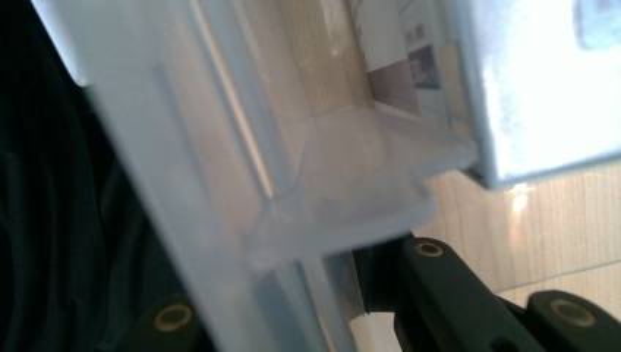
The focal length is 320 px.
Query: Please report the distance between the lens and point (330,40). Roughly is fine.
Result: 11cm
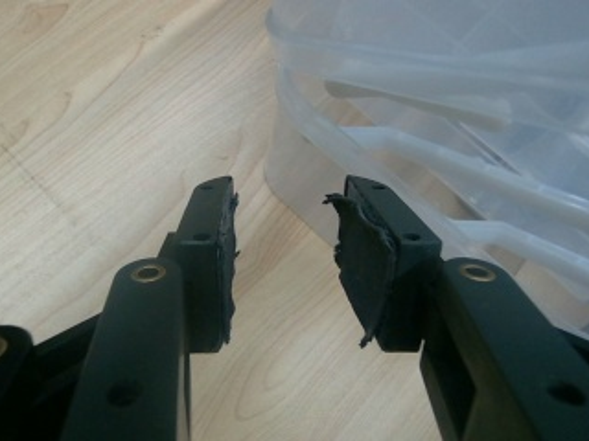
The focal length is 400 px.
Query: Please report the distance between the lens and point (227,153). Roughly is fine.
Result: 26cm
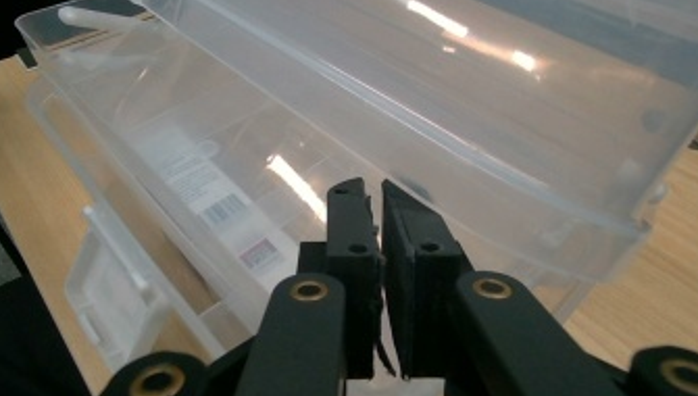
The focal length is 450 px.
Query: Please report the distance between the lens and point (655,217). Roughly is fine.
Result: 36cm
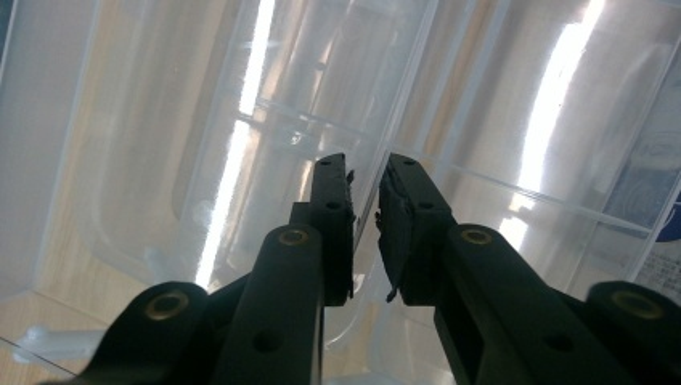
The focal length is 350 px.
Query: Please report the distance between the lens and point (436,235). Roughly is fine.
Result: 8cm
